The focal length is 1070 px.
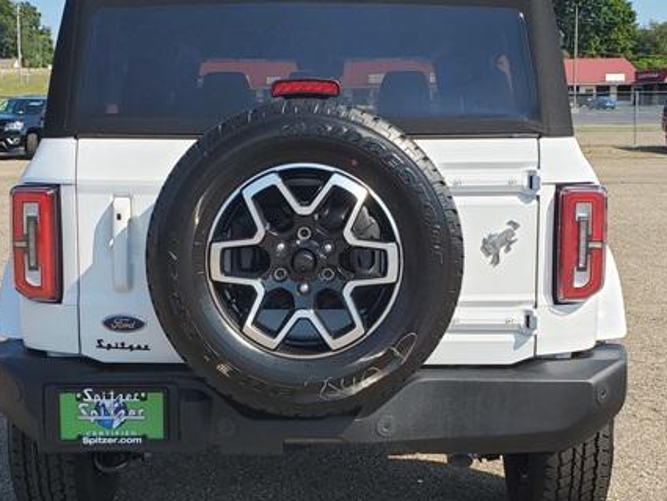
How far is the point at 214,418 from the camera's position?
331 cm

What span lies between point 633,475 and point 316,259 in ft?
7.42

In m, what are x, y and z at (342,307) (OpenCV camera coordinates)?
(0.03, 0.17, 3.14)

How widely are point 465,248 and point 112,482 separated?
5.79 feet

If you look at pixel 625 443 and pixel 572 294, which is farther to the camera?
pixel 625 443

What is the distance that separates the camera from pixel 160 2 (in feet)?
11.7

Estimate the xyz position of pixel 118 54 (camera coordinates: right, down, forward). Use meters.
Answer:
(-0.72, -0.66, 3.56)

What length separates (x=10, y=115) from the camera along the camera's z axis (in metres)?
26.6

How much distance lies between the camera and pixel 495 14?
141 inches

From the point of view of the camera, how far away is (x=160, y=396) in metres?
3.31

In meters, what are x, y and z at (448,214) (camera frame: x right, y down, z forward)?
(0.33, -0.11, 3.12)

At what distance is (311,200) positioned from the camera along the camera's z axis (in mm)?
3107

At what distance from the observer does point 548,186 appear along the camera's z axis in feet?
11.2

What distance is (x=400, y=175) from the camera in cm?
306

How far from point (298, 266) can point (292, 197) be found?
0.66 feet

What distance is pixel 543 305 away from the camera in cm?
345

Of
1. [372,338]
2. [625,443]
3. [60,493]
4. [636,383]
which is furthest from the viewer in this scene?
[636,383]

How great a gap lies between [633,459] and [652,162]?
21177 millimetres

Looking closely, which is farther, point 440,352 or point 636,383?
point 636,383

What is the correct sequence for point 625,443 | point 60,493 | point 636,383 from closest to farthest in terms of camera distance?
point 60,493 < point 625,443 < point 636,383

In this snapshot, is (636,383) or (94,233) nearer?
(94,233)

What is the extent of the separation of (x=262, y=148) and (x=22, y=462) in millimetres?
1569

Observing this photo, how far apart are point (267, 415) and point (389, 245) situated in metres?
0.66
